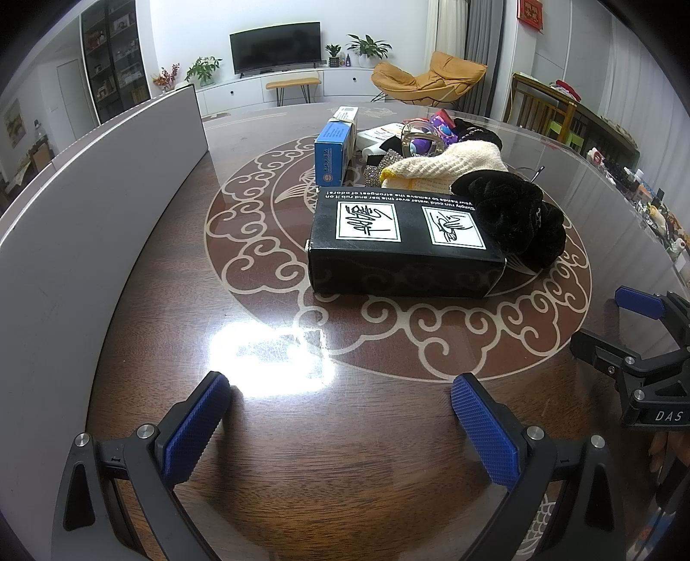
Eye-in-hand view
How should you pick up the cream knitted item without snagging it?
Pinch a thick fold gently and lift slowly.

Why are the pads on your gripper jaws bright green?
They're not green; they're blue.

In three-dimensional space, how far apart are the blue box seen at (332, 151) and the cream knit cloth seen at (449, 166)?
8.3 centimetres

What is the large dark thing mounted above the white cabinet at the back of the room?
A flat-screen television.

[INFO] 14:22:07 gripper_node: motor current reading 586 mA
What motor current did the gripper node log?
The gripper node logged a motor current of 586 mA.

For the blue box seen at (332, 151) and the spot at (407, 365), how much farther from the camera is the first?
5.5 centimetres

